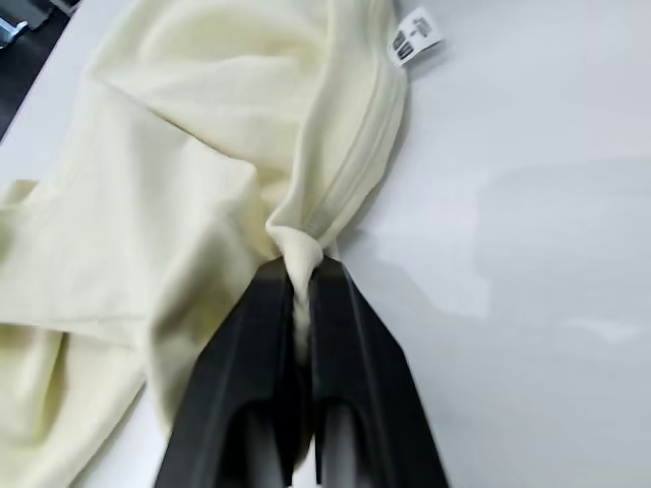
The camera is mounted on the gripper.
Query: Which would the camera see as farther away: the T-shirt at pixel 204,153 or point 52,393?
Result: point 52,393
Query: Which would the camera see as farther away: point 495,278 or point 271,73?
Result: point 271,73
Query: Which would the camera see as farther away: point 281,61 or point 477,282?
Result: point 281,61
